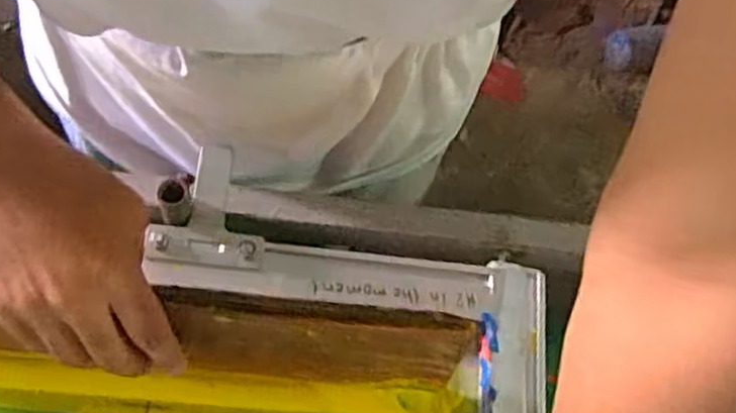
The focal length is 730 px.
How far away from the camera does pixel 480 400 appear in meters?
0.510

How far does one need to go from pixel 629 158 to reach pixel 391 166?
0.329 meters

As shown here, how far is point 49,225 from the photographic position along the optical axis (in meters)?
0.360

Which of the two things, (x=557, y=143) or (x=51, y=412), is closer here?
(x=51, y=412)

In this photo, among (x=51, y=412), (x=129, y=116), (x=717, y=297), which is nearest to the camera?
(x=717, y=297)

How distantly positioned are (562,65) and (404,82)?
121.5 cm

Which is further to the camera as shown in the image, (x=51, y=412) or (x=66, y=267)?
(x=51, y=412)

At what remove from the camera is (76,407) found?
0.478m

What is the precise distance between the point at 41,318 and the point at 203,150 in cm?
18.8

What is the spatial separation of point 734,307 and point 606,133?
1.320m

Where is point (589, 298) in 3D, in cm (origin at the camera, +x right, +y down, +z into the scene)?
(10.1, 4.2, 34.3)

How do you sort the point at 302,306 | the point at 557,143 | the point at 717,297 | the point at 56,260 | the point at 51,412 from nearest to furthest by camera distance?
the point at 717,297 < the point at 56,260 < the point at 302,306 < the point at 51,412 < the point at 557,143

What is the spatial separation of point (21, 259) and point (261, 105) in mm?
186

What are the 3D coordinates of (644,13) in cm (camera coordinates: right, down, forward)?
(58.8, -41.3, 159.2)

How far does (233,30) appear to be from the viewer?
1.131 ft

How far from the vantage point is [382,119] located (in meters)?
0.526

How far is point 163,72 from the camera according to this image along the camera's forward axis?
45.5 cm

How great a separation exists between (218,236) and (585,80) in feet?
4.058

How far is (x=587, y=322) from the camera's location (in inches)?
13.59

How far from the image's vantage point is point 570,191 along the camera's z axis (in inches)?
59.50

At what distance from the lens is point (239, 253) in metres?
0.508

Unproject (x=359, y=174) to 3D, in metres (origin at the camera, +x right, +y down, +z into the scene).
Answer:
(-0.007, -0.027, 0.599)

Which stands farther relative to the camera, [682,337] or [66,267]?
[66,267]
